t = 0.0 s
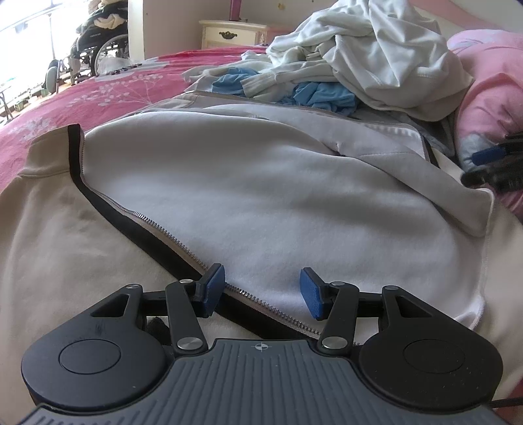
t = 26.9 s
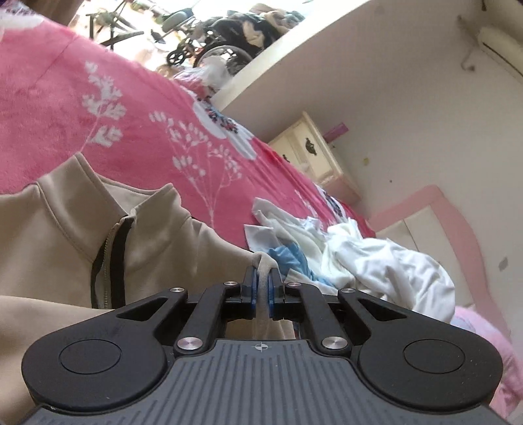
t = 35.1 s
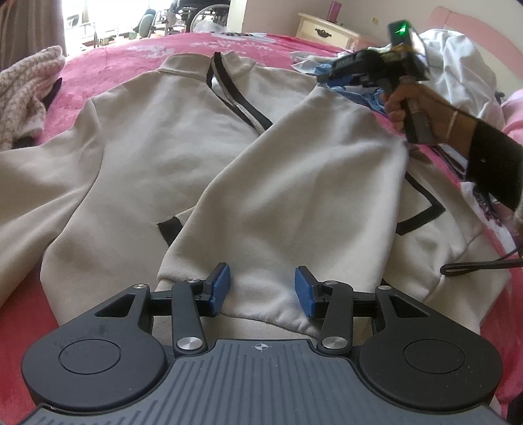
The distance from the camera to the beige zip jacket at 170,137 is 22.5 centimeters.
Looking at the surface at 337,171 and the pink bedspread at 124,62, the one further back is the pink bedspread at 124,62.
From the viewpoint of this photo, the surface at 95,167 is 18.4 centimeters away.
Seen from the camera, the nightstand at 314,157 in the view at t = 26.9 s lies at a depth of 136.5 centimeters.
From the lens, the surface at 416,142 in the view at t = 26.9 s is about 135.0 centimeters away.
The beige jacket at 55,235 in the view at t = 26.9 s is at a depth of 14.6 centimeters.
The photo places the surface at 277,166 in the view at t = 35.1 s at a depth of 21.5 centimeters.
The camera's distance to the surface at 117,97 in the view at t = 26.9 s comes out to 29.9 centimeters.
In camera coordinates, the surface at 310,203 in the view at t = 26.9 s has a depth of 74.3 centimeters.
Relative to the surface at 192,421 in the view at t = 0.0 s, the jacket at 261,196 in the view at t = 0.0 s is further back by 17.3 centimeters.
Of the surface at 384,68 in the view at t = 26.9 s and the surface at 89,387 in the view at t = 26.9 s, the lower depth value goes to the surface at 89,387 in the view at t = 26.9 s.
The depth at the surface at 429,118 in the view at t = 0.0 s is 31.9 centimeters.
